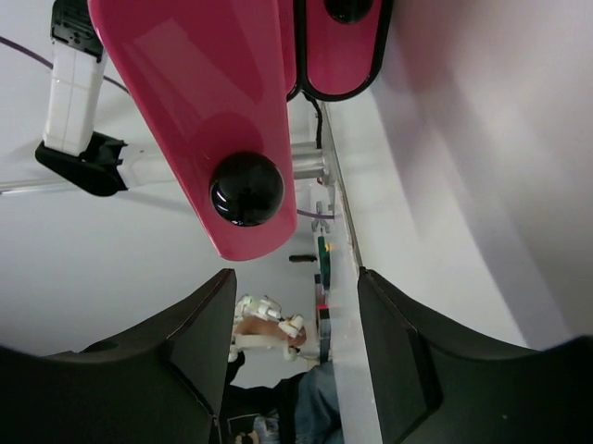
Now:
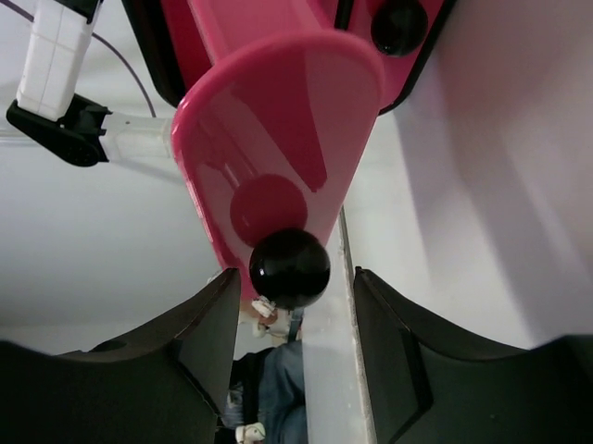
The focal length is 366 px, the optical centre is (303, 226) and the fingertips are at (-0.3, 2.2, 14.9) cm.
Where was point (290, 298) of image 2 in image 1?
[247, 211]
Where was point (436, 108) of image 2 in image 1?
[404, 81]
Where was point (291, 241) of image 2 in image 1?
[241, 157]
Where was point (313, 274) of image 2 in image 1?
[267, 195]
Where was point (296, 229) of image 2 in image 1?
[248, 152]
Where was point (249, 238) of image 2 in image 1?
[209, 169]
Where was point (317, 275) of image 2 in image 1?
[270, 195]
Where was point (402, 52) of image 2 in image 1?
[355, 17]
